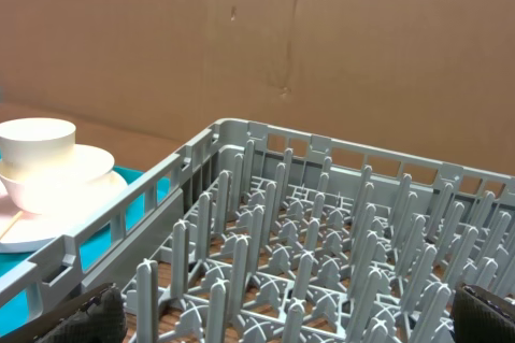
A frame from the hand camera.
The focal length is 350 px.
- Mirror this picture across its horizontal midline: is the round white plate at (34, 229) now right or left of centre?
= left
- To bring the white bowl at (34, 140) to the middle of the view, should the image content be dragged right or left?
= right
